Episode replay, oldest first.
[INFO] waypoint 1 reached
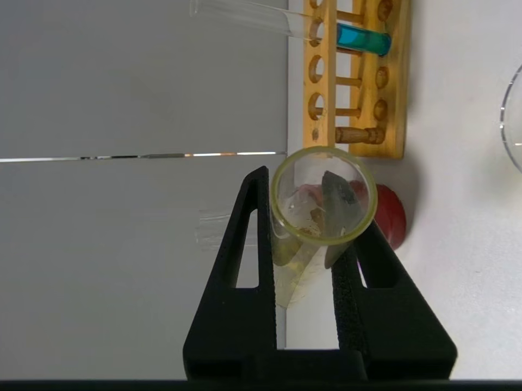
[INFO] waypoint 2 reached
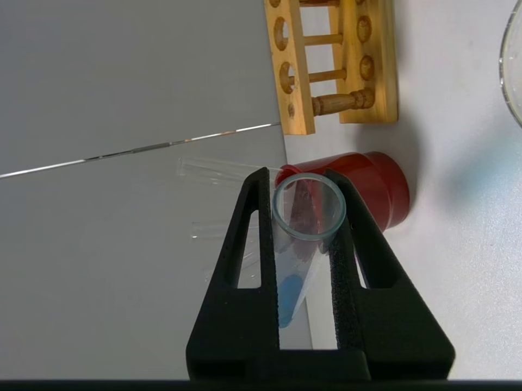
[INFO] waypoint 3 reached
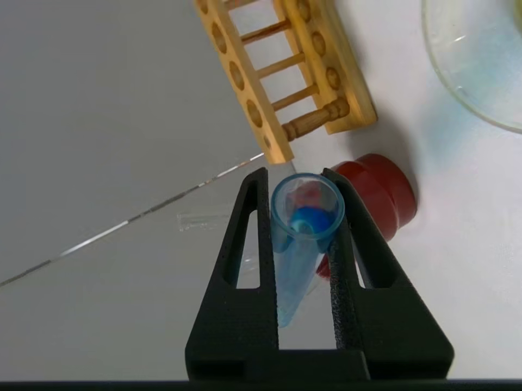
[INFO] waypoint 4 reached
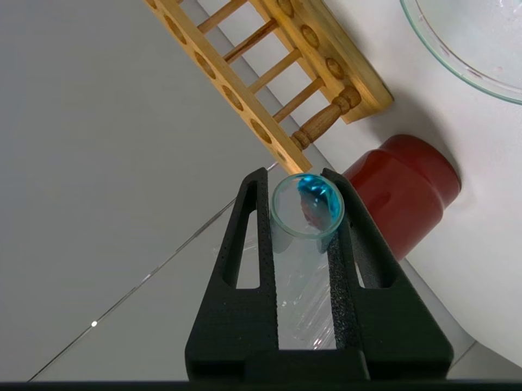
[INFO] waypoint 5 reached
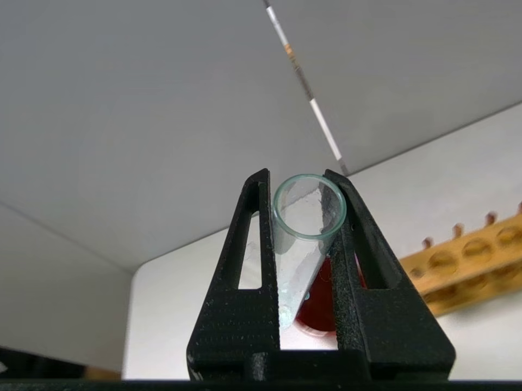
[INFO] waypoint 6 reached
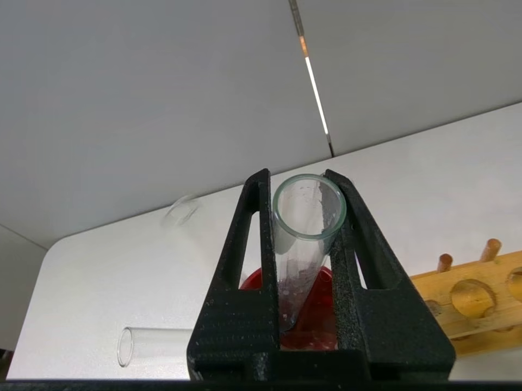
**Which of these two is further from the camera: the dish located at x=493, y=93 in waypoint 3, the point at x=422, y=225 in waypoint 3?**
The point at x=422, y=225 in waypoint 3 is deeper.

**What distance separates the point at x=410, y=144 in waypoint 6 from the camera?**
Roughly 36.9 cm from the viewpoint.

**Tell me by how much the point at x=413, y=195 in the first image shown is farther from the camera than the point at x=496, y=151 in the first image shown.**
7.0 cm.

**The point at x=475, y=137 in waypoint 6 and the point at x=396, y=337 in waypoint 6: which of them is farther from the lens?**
The point at x=475, y=137 in waypoint 6 is farther.

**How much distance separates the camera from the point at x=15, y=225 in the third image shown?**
Looks like 39.3 cm.

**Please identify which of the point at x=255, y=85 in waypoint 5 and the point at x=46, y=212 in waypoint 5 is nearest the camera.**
The closer one is the point at x=255, y=85 in waypoint 5.

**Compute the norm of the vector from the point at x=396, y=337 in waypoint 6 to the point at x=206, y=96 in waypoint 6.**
It comes to 28.4 cm.

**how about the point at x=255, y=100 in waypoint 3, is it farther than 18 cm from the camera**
Yep.

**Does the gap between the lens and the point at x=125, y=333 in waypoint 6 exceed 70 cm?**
Nope.

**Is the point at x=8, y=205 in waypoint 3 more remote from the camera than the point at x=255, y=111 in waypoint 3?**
Yep.

